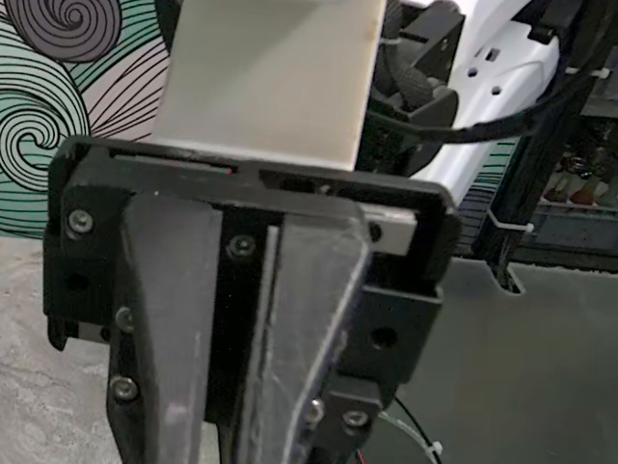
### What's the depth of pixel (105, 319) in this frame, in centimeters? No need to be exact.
17

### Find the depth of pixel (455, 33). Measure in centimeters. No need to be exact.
31

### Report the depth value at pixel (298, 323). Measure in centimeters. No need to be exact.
13

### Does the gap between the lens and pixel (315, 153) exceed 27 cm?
No

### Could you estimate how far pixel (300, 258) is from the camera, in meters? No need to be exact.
0.14

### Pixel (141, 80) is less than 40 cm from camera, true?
No

